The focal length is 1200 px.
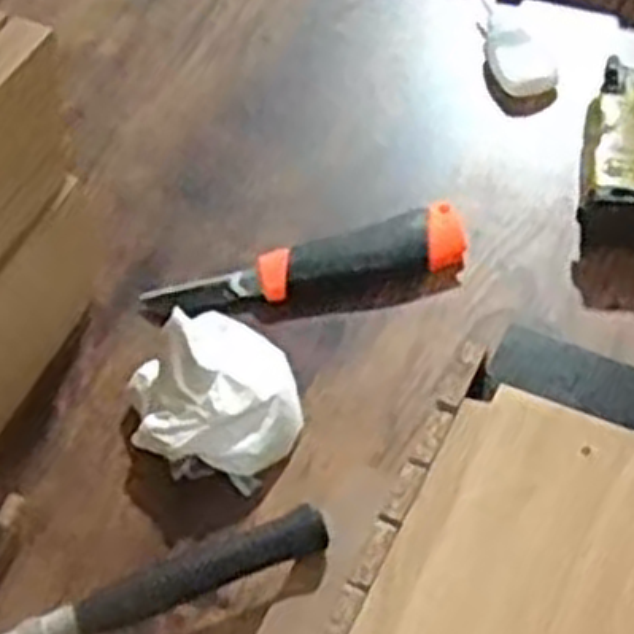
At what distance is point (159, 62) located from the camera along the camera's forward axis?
860 millimetres

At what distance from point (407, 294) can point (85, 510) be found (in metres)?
0.227

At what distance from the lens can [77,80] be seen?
2.766 ft

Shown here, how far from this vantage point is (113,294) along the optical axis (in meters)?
0.750

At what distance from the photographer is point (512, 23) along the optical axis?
0.845 m

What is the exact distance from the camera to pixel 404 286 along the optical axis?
0.725 metres

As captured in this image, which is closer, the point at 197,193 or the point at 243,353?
the point at 243,353

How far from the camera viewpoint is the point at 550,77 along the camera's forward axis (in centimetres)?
81.3

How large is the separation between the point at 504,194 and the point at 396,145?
8.1 centimetres

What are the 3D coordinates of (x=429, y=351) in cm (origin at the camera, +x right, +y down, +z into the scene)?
(6.6, 2.0, 70.1)

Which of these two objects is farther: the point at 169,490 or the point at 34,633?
the point at 169,490

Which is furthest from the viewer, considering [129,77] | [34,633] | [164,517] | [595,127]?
[129,77]

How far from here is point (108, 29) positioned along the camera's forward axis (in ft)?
2.866

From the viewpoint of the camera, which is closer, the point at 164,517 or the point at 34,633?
the point at 34,633

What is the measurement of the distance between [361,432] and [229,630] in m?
0.138

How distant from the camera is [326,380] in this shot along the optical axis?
690 millimetres

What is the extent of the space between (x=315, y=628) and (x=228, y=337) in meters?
0.183

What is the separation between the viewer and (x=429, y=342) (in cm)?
70.3

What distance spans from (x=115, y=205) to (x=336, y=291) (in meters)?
0.155

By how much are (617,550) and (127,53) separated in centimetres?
51.2

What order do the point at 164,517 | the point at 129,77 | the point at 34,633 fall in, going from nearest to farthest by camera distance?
the point at 34,633 < the point at 164,517 < the point at 129,77

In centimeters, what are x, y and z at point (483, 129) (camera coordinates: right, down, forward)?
(11.2, -12.6, 79.9)

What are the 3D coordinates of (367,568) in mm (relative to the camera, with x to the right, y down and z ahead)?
(24, 120, 581)
